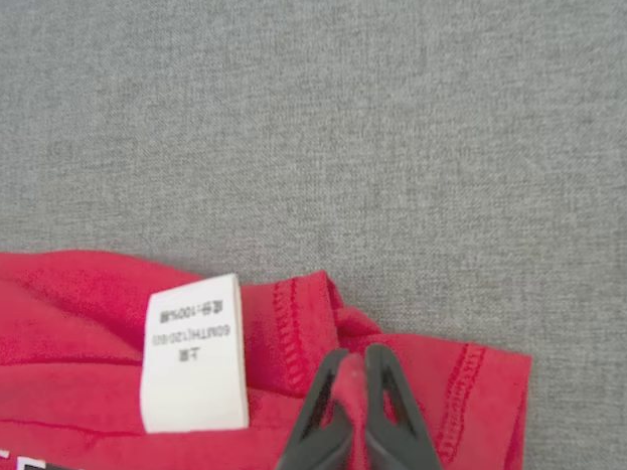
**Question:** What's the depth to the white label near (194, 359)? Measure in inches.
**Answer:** 4.0 inches

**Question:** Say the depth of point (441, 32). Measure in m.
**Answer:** 0.151 meters

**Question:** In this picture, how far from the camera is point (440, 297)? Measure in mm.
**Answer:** 131 millimeters

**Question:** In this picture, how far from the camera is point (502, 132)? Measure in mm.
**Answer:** 137 millimeters

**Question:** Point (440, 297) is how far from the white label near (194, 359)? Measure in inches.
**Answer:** 2.6 inches

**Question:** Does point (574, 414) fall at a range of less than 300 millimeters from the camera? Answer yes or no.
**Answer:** Yes

